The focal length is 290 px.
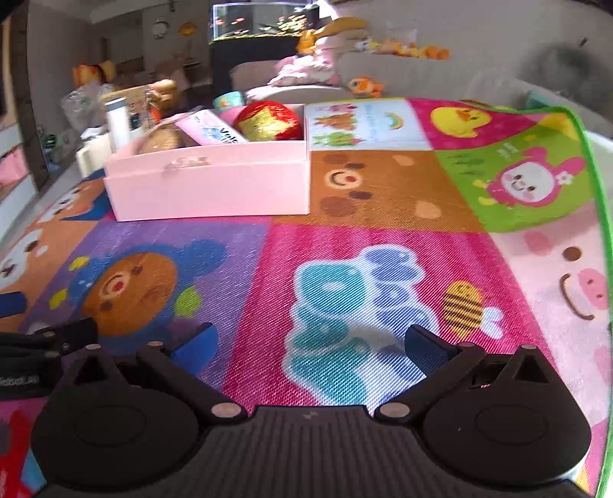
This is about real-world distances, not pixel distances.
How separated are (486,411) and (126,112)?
0.895 m

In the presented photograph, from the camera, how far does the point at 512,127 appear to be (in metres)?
0.330

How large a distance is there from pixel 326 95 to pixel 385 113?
1103mm

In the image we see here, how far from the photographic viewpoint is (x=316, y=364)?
13.9 cm

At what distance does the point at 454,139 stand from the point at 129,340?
46.5cm

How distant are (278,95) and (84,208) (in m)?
1.373

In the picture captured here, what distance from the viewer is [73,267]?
0.618 ft

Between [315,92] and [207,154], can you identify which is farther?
[315,92]

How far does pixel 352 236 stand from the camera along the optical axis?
0.734 feet

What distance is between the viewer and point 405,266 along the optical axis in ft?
0.645

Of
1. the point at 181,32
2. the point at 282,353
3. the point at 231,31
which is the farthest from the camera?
the point at 181,32

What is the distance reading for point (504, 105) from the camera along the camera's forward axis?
2.420 ft

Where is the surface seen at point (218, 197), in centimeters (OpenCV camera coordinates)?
(-7.8, -5.3, 23.0)

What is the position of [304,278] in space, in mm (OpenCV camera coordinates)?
(-4, 12, 187)

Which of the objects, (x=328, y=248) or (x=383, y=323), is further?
(x=328, y=248)

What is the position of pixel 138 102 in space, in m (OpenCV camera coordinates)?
(-0.590, -0.537, 0.736)

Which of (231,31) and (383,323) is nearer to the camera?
(383,323)

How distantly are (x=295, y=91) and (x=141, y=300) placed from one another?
1.572 m

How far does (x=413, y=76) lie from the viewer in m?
1.108

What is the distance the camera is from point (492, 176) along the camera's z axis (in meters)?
0.289

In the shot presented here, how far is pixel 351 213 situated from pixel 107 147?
0.761 m

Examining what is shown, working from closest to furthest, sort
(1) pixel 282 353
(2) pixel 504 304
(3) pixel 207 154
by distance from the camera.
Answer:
1. (1) pixel 282 353
2. (2) pixel 504 304
3. (3) pixel 207 154

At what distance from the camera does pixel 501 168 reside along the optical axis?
0.951 feet
